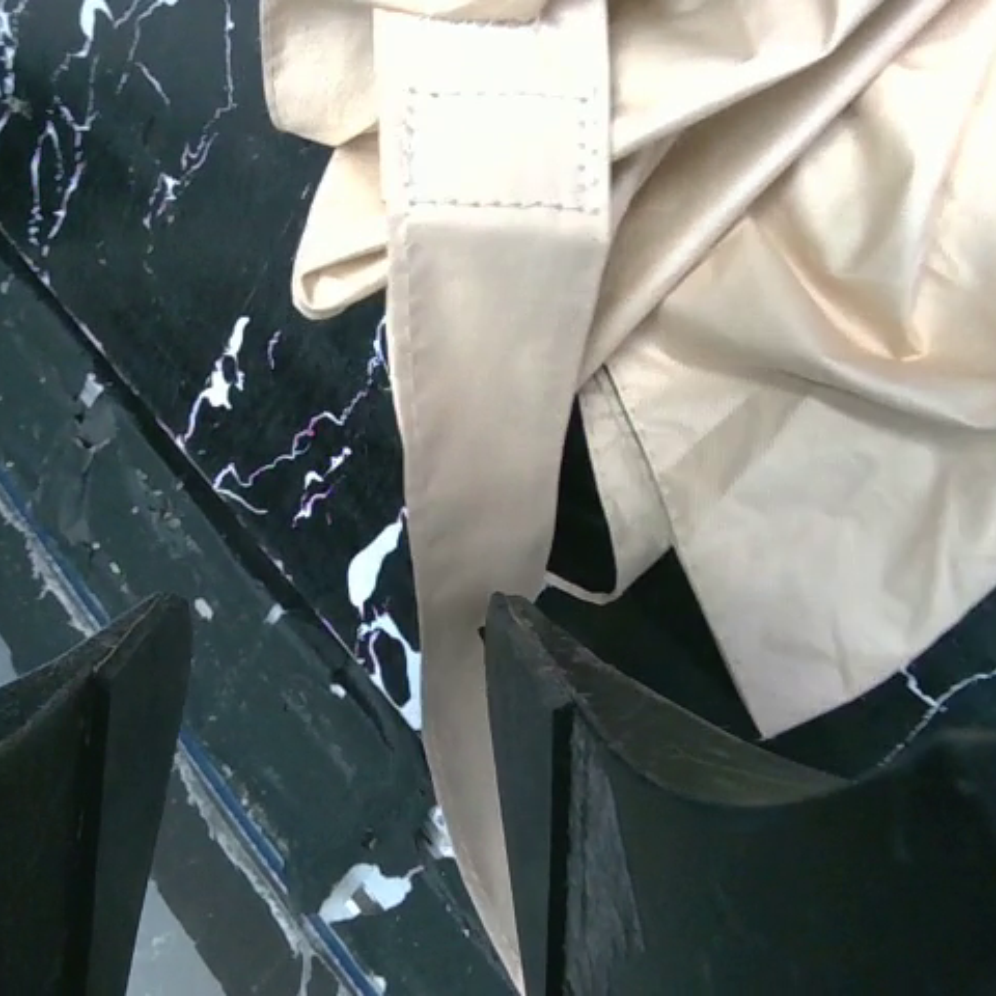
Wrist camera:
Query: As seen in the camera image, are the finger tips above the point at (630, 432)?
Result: No.
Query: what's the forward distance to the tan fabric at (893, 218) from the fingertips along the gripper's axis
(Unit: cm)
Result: Roughly 3.0 cm ahead of the tips.
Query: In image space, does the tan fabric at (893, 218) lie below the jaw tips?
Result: No.
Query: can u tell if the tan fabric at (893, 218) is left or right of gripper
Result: right
